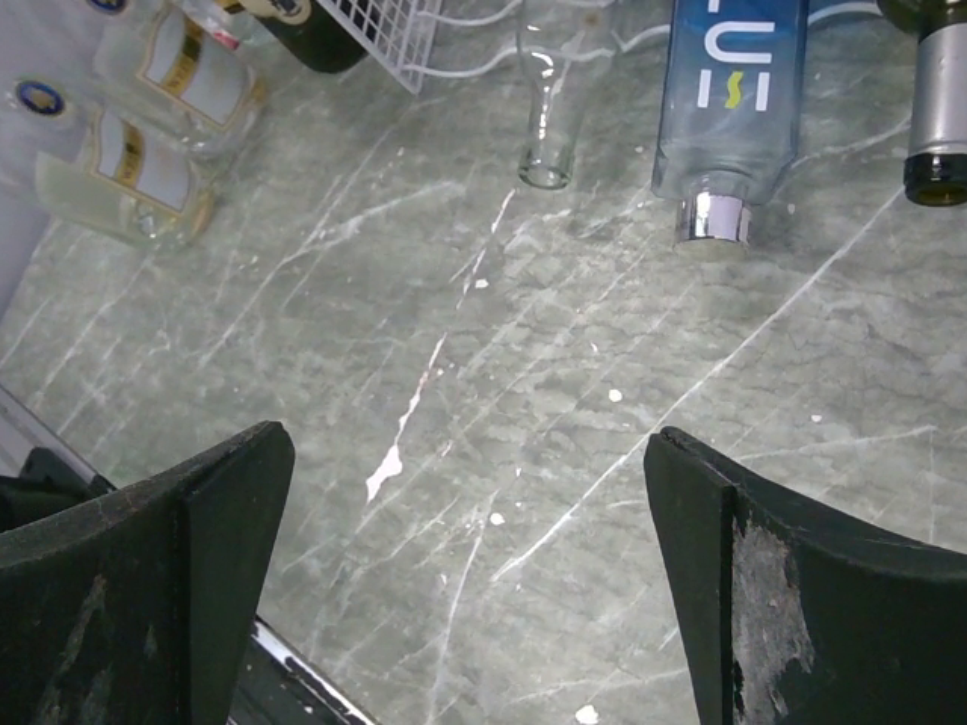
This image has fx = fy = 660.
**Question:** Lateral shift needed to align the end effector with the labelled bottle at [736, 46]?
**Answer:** Right: 11.4 cm.

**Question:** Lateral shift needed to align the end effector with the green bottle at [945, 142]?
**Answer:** Right: 18.7 cm.

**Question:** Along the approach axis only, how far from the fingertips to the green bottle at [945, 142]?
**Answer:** 15.4 cm.

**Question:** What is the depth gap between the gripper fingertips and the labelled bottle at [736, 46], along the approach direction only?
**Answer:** 21.2 cm.

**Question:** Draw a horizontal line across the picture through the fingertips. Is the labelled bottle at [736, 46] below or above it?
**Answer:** Above.

